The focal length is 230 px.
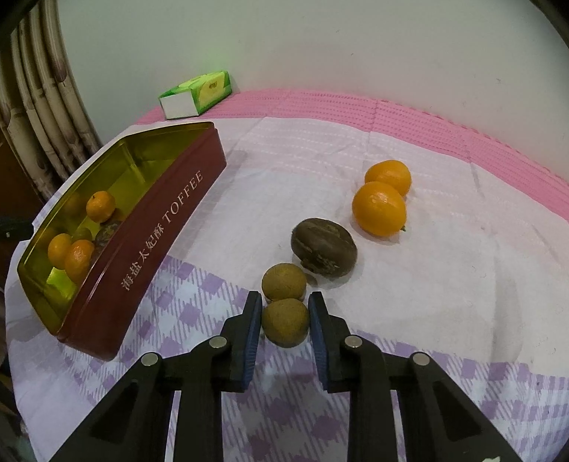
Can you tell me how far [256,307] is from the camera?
0.106 metres

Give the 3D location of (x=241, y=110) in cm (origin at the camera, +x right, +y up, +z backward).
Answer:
(-7.5, 20.9, -35.3)

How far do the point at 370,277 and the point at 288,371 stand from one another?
0.249ft

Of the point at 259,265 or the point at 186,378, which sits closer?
the point at 186,378

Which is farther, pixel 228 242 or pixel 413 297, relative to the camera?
pixel 228 242

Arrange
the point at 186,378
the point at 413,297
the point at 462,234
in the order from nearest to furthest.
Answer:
the point at 186,378
the point at 413,297
the point at 462,234

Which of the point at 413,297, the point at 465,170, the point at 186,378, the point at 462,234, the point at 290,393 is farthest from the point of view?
the point at 465,170

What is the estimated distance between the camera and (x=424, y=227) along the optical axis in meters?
0.157

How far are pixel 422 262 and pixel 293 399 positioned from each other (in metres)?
0.120

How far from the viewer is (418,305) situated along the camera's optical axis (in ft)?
0.391

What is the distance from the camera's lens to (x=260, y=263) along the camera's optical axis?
15.1cm

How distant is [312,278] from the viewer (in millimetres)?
140

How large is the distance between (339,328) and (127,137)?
1.092 feet

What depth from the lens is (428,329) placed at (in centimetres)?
10.8

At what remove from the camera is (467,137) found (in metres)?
0.257

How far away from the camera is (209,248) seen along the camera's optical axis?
0.163 meters

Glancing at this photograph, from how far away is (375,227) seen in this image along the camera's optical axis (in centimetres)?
14.4

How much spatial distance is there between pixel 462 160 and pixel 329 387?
0.299 metres

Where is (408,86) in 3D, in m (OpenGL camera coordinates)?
(0.213, 0.252, -0.294)

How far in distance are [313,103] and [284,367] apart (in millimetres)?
368

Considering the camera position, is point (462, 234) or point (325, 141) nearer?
point (462, 234)

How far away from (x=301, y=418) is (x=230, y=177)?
0.207 meters

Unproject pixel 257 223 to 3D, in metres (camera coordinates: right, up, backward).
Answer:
(-0.021, 0.005, -0.175)
